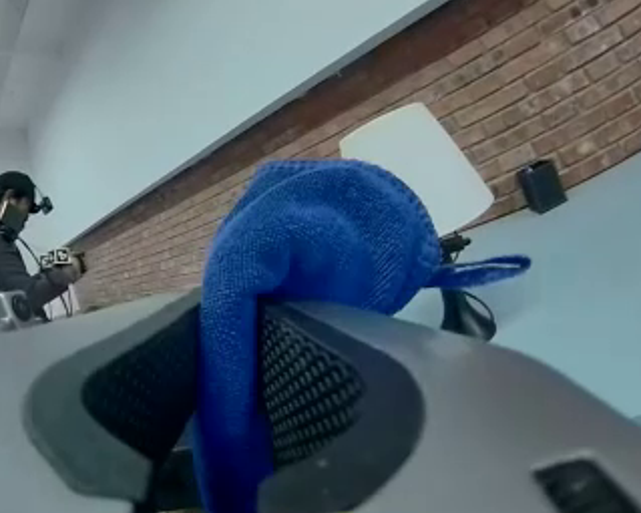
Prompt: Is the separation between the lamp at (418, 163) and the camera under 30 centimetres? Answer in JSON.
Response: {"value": false}

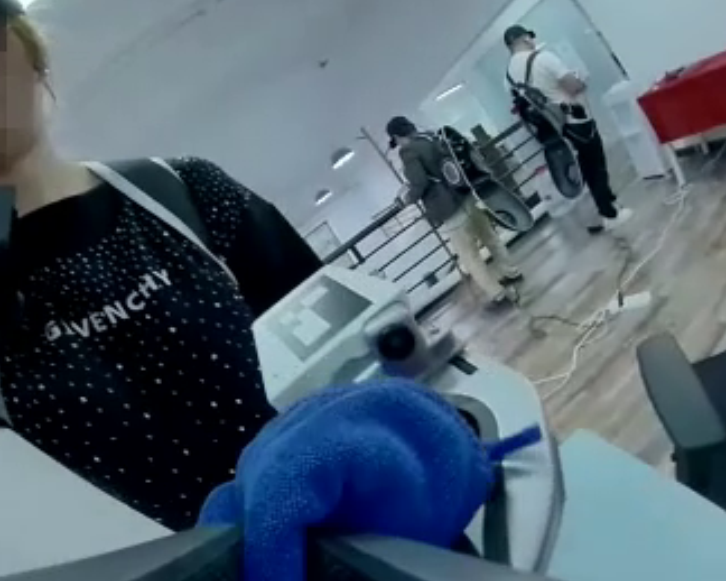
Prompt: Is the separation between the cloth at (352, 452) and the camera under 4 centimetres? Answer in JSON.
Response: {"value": false}

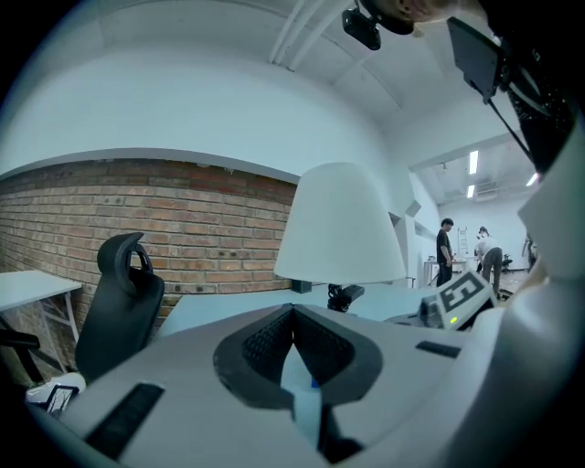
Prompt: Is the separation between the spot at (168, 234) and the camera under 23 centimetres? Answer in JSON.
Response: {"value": false}

